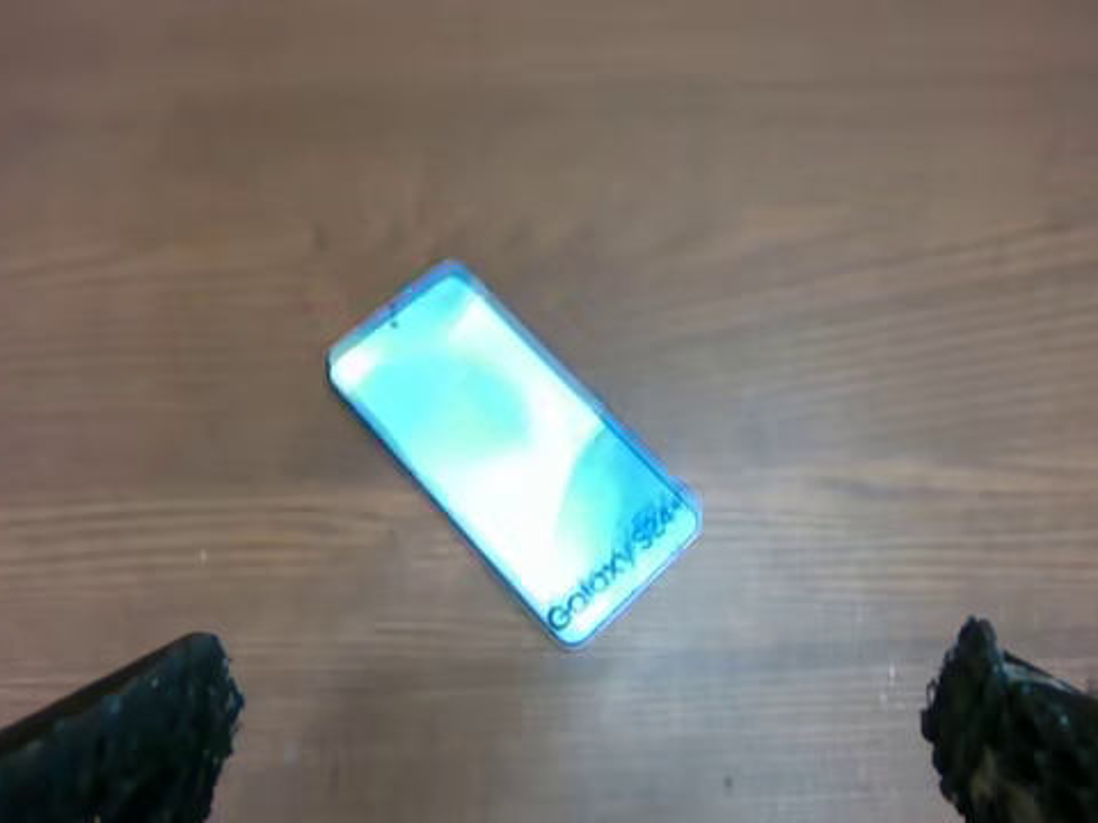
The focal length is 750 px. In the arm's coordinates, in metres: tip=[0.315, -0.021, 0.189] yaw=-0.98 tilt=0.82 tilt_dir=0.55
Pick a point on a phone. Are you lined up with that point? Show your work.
Phone: pixel (561, 499)
Where the gripper would land, going straight down: (571, 687)
Offset right in the image ~ -0.005 m
Offset up in the image ~ 0.070 m
Image right, in the arm's axes = (cos(yaw), sin(yaw)) = (cos(-0.98), sin(-0.98)) = (0.557, -0.830)
Image up, in the arm's axes = (-sin(yaw), cos(yaw)) = (0.830, 0.557)
Move = offset right * image right + offset up * image up = -0.005 * (0.557, -0.830) + 0.070 * (0.830, 0.557) = (0.055, 0.043) m
Goal = tip + move = (0.315, -0.021) + (0.055, 0.043) = (0.370, 0.022) m
Distance to move = sqrt(0.055**2 + 0.043**2) = 0.070 m
Lined up (within 0.02 m)? 0.070 >= 0.02, so no
